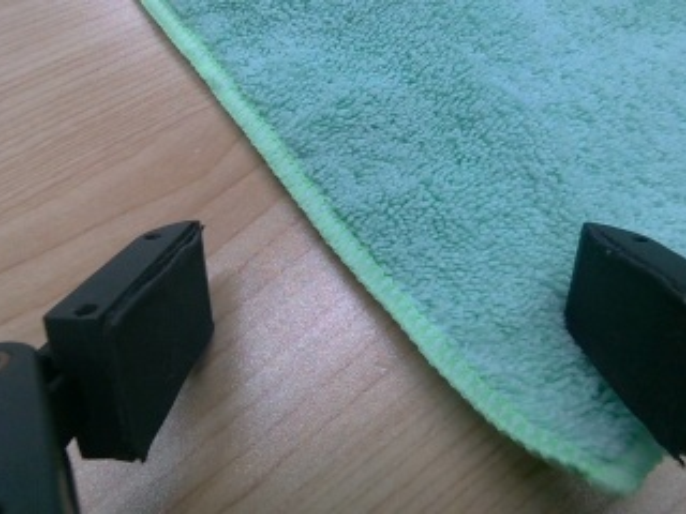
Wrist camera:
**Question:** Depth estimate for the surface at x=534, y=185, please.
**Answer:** 105 mm

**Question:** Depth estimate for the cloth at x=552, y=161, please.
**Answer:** 108 mm

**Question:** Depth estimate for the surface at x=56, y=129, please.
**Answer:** 126 mm

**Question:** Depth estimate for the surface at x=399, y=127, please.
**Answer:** 113 mm

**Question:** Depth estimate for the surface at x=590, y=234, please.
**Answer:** 84 mm

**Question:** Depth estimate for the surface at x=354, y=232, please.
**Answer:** 101 mm

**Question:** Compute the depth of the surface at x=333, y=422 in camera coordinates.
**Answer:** 93 mm

